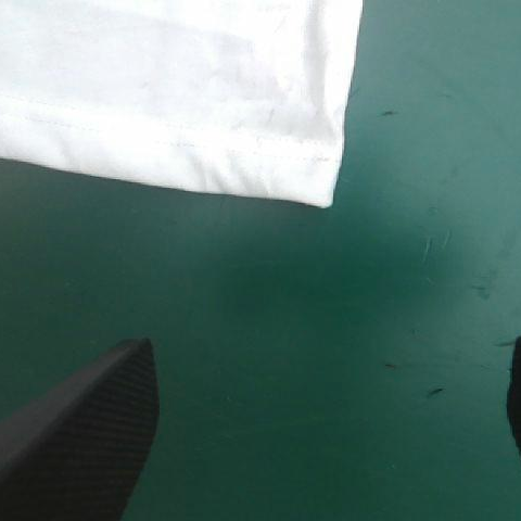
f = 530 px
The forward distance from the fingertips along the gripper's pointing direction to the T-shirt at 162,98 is 0.08 metres.
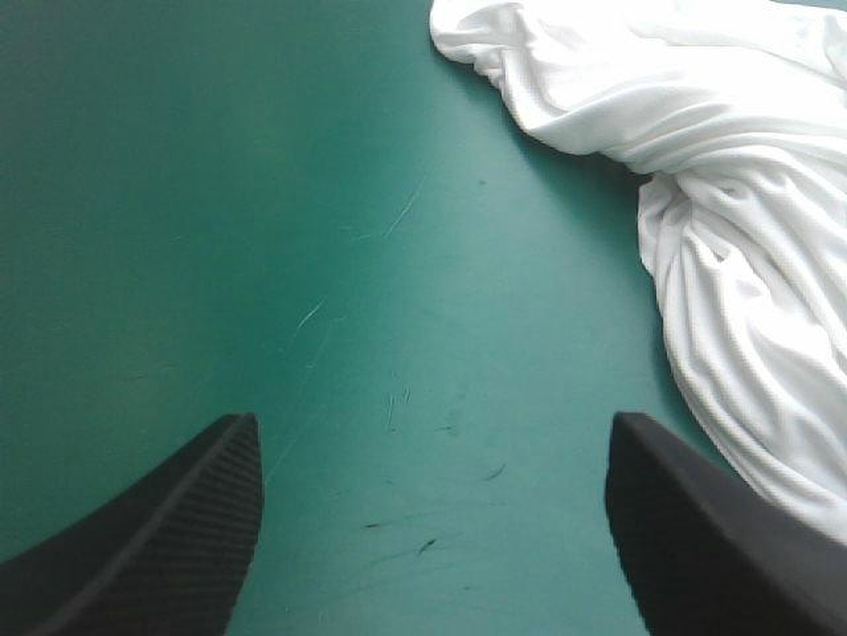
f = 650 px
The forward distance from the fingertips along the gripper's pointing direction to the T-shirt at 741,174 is 0.16 metres.
